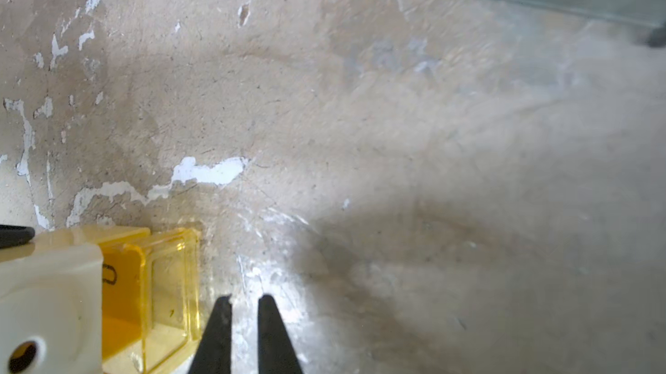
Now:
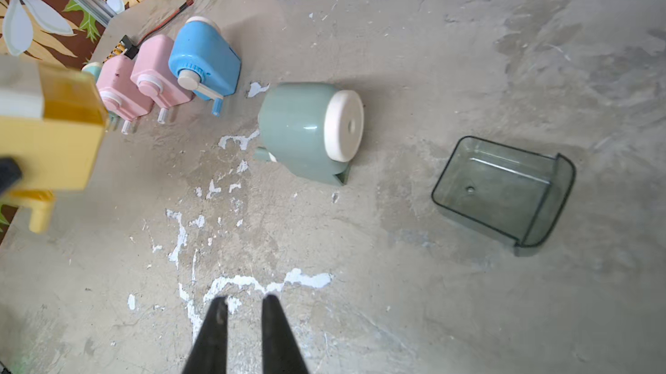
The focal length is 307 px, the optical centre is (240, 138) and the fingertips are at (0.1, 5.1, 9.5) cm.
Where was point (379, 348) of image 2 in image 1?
[330, 274]
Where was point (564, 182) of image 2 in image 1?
out of view
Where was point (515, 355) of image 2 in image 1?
[618, 266]
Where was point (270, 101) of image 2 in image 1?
out of view
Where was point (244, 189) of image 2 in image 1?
[100, 39]
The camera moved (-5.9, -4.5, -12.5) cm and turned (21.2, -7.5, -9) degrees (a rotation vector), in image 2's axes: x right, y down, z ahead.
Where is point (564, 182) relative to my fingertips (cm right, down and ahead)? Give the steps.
Match in image 1: out of view, so can't triangulate
Depth by eye ~ 18.7 cm
Right of the camera ~ 19.9 cm
Down from the camera ~ 2.5 cm
Offset = (right, down, depth) - fingertips = (19.9, 2.5, 18.7) - (0.1, 5.1, 9.5) = (19.8, -2.6, 9.2) cm
Between the fingers? no
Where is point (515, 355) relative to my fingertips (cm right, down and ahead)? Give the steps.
Match in image 1: (618, 266)
Lens distortion: small
Corrected for the turn = (618, 266) rotated by (-21.2, 7.5, 9) degrees = (884, 615)
Parallax in x = 884 - 515 = 369 px
Pixels from centre = 884 - 240 = 644 px
Depth = (focal length * move right - pixels from centre * move ahead) / parallax = (307 * (-5.9) - 644 * (-12.5)) / 369 = (-1811.3 - (-8050)) / 369 = 6238.7 / 369 = 16.9 cm
Right of the camera ~ 15.2 cm
Down from the camera ~ 11.2 cm
Offset = (right, down, depth) - fingertips = (15.2, 11.2, 16.9) - (0.1, 5.1, 9.5) = (15.1, 6.1, 7.4) cm
Between the fingers? no
